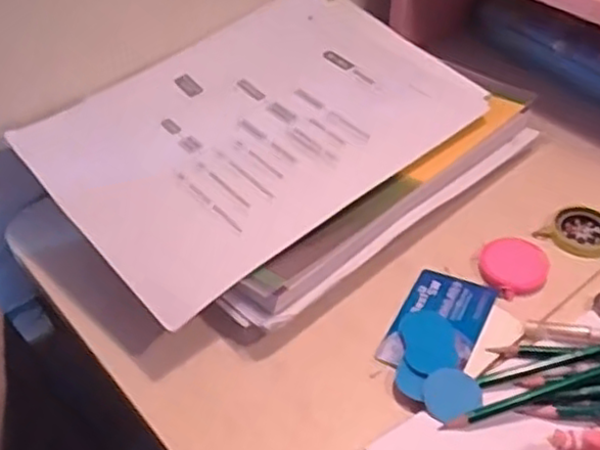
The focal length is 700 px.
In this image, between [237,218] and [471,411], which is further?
[237,218]

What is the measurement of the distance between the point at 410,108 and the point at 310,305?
17.6 centimetres

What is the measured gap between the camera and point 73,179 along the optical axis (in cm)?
48.8

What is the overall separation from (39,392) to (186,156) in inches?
10.16

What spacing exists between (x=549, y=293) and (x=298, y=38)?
0.292 meters

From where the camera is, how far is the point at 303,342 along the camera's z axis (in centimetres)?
45.9

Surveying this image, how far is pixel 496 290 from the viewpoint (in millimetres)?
480

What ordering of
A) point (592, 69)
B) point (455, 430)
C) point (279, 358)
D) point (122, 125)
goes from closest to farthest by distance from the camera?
point (455, 430)
point (279, 358)
point (122, 125)
point (592, 69)

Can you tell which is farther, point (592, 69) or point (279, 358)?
point (592, 69)

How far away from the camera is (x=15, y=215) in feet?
1.786

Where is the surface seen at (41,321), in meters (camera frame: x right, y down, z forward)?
(-0.223, 0.083, 0.599)

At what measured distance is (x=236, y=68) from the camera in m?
0.579

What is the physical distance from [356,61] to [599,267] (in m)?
0.245

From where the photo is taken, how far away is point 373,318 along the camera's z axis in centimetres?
46.6

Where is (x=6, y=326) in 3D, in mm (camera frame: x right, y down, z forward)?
(-236, 82, 558)

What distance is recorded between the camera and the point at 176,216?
46.9 centimetres

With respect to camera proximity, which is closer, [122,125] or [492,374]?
[492,374]

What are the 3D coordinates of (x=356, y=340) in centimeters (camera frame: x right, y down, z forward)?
(3.7, 7.5, 45.7)

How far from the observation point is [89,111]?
529 millimetres

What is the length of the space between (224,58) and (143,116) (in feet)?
0.313

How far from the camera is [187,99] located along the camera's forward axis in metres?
0.549

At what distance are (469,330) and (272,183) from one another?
0.540 ft

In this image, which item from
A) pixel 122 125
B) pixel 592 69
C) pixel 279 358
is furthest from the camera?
pixel 592 69
